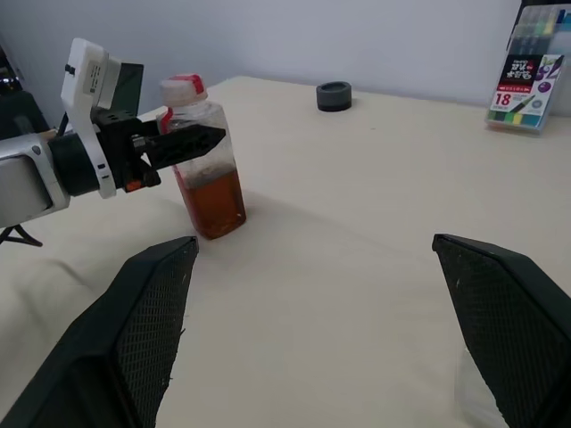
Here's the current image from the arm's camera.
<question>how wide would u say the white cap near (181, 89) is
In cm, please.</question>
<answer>I'd put it at 3.6cm.</answer>
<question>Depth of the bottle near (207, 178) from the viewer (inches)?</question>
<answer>Depth: 13.2in.</answer>
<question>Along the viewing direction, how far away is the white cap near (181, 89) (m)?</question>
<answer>I'd estimate 0.292m.</answer>
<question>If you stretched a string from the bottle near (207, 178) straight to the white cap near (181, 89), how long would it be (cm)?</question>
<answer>Roughly 8.3cm in a straight line.</answer>
